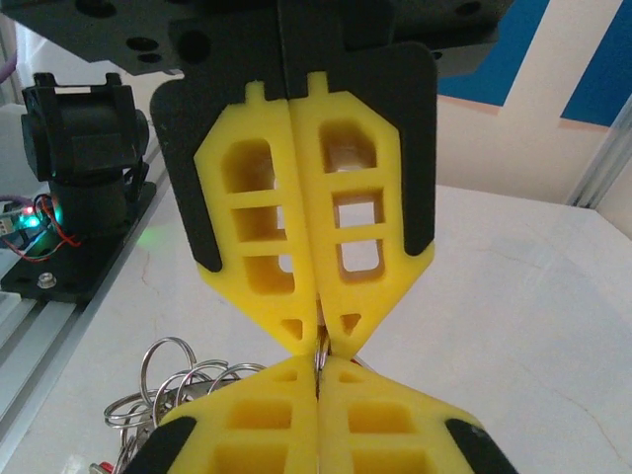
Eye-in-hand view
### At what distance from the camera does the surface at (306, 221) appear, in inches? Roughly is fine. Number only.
3

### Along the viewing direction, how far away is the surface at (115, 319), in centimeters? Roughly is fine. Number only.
31

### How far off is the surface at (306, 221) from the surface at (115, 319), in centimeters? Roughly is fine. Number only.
29

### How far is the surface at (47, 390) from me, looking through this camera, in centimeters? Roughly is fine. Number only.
26

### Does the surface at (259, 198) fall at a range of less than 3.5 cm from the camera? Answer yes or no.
No

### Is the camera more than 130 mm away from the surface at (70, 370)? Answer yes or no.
Yes

